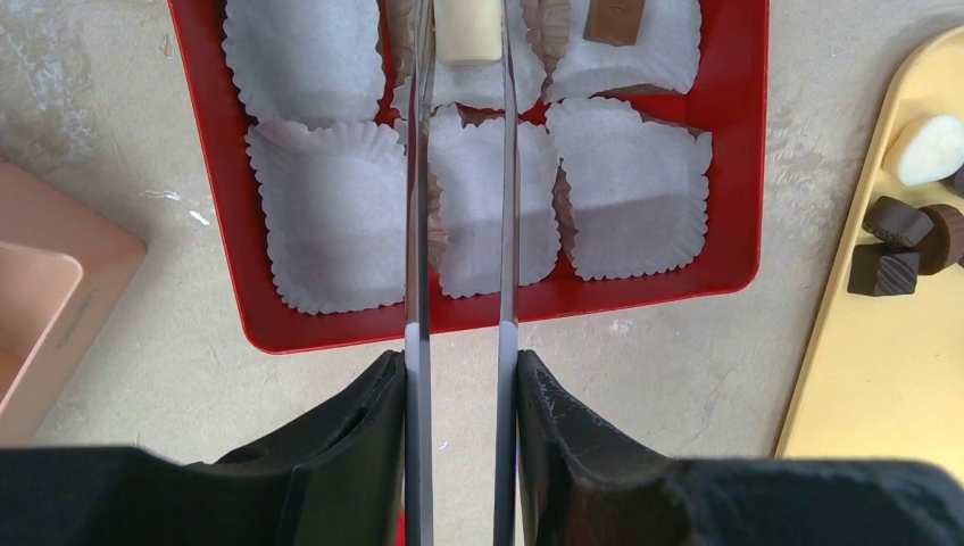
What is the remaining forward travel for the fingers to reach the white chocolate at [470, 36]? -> Roughly 8.4 cm
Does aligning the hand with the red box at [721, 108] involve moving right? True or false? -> True
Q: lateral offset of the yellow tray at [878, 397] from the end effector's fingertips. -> Right by 23.6 cm
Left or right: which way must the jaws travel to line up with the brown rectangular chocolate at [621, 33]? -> Right
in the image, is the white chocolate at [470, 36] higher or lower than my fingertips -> Higher
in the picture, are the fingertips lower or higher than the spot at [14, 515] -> Higher
